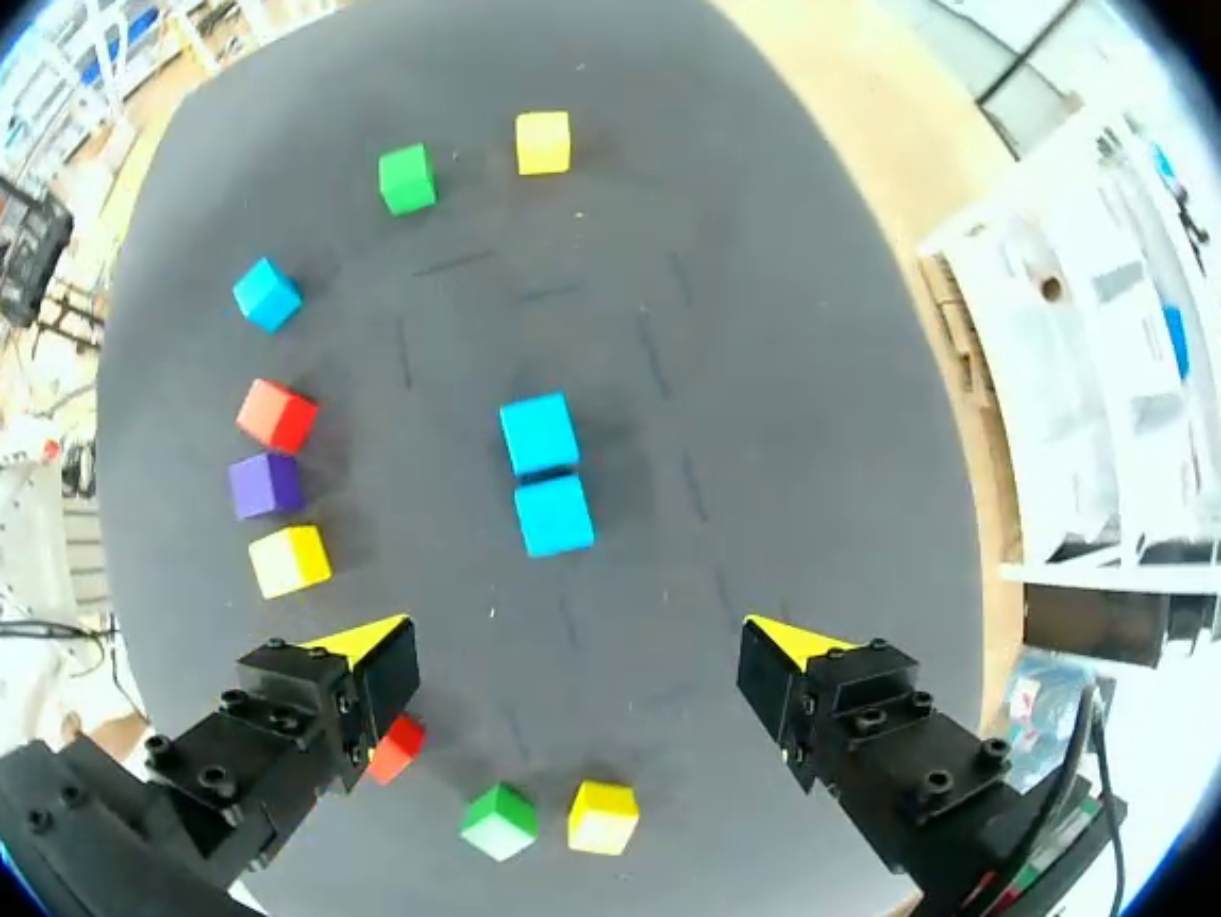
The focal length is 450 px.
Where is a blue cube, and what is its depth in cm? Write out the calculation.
Pixel: (554, 513)
Edge pixels: (545, 480), (562, 551)
Span in the image = √((562 - 545)² + (551 - 480)²) = 73 px
Real span ≈ 3.2 cm
Depth = focal length × real span / span in the image = 450 × 3.2 / 73 = 19.7 cm
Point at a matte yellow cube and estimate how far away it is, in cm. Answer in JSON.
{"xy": [290, 560], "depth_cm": 18.5}
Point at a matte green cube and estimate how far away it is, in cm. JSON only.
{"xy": [498, 822], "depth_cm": 17.8}
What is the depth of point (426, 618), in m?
0.216
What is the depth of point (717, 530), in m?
0.230
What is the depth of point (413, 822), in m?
0.200
